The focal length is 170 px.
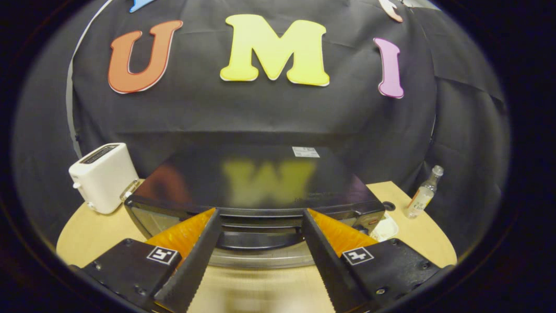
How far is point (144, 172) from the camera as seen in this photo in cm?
49.7

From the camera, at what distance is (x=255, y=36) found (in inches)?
15.52

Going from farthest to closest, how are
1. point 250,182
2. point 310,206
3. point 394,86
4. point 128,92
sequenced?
point 394,86, point 128,92, point 250,182, point 310,206

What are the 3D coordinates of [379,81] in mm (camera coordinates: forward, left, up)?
(506, -412, 328)

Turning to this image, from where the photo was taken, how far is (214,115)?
1.566ft

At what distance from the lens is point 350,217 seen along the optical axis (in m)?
0.171

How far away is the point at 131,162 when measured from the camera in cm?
37.5

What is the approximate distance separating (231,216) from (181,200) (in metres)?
0.063

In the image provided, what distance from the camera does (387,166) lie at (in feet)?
2.241

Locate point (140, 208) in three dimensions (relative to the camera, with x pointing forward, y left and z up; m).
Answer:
(0.138, 0.159, -0.075)

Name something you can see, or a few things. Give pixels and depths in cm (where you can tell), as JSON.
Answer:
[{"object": "pale grey curved band", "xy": [259, 259]}, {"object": "wooden table", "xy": [259, 297]}, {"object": "white pop-up toaster", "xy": [103, 176]}, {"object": "small clear bottle", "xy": [423, 193]}, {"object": "black toaster oven", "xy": [259, 183], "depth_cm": 21.3}]

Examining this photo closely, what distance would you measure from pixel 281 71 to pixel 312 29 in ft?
0.777

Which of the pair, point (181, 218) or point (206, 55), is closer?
point (181, 218)

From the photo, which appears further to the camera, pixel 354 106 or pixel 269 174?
pixel 354 106

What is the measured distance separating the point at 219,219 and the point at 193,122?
1.421ft

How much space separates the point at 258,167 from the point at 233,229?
121 mm

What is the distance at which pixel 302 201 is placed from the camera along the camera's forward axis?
18.4 cm

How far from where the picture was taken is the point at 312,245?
0.109 meters
